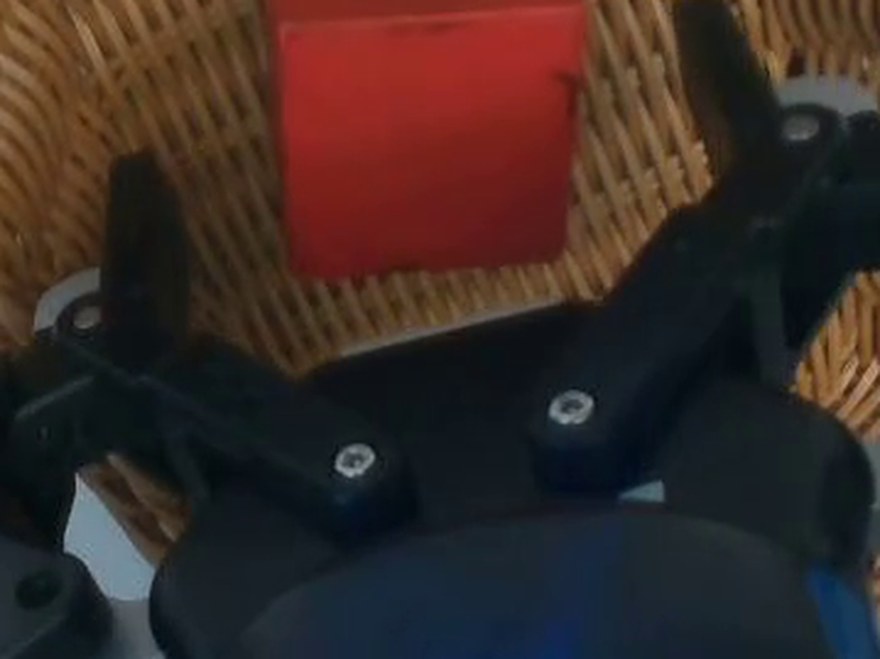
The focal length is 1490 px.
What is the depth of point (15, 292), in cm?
26.4
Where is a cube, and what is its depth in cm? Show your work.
Pixel: (422, 82)
Edge pixels: (273, 93), (583, 72)
Apparent size = √((583 - 273)² + (93 - 72)²) = 311 px
Real size ≈ 4.9 cm
Depth = focal length · real size / apparent size = 1490 · 4.9 / 311 = 23.5 cm
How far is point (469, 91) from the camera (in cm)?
23.8
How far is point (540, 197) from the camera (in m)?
0.251
